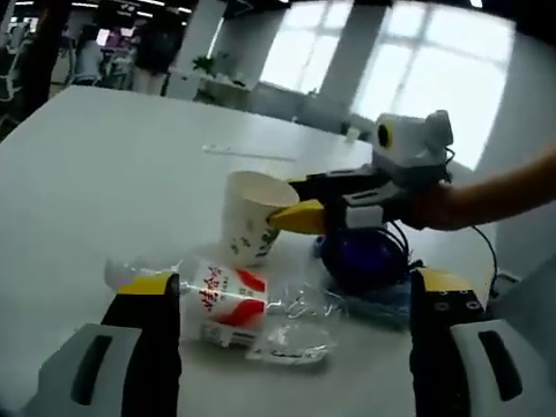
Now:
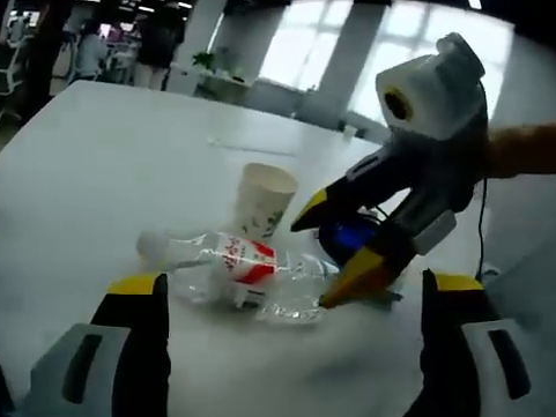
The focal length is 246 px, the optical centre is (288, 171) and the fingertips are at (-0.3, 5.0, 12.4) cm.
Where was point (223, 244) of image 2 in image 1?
[201, 276]
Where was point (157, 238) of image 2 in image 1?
[123, 267]
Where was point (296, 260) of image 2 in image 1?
[293, 292]
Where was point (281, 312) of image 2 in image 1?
[277, 349]
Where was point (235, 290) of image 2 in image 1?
[218, 330]
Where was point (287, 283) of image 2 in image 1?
[281, 319]
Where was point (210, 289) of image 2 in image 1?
[188, 328]
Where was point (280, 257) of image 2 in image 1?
[272, 289]
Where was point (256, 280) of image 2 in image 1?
[242, 321]
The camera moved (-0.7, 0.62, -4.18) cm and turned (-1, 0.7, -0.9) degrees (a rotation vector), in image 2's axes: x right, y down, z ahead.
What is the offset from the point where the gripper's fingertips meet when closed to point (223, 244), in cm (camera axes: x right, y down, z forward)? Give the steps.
Same point in image 1: (201, 276)
Lens distortion: too large to triangulate
Estimated depth: about 18.3 cm
Right of the camera: about -5.1 cm
Down from the camera: about 5.7 cm
From the fingertips = (right, down, depth) - fingertips = (-5.1, 5.7, 18.3) - (-0.3, 5.0, 12.4) = (-4.8, 0.7, 5.9) cm
Between the fingers? no
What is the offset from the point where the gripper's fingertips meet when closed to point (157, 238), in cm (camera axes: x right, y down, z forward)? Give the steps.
Same point in image 1: (123, 267)
Lens distortion: too large to triangulate
Estimated depth: about 17.4 cm
Right of the camera: about -10.6 cm
Down from the camera: about 5.4 cm
From the fingertips = (right, down, depth) - fingertips = (-10.6, 5.4, 17.4) - (-0.3, 5.0, 12.4) = (-10.3, 0.4, 5.0) cm
Between the fingers? no
